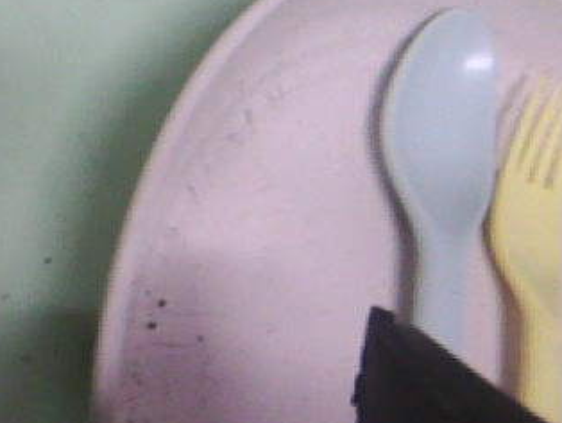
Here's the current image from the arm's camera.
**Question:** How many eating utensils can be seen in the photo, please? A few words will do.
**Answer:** Two utensils

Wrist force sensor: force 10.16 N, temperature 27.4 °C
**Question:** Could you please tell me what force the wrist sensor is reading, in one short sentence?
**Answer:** The wrist sensor reads a force of 10.16 N.

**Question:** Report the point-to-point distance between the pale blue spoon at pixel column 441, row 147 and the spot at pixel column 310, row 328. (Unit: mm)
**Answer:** 54 mm

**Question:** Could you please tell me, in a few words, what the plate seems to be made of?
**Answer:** Pink plastic

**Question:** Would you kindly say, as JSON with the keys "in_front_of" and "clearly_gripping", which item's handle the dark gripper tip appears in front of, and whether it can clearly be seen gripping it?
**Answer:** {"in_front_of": "pale blue spoon", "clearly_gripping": false}

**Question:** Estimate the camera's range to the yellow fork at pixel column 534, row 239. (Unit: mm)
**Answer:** 226 mm

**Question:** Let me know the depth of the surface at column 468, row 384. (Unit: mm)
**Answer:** 101 mm

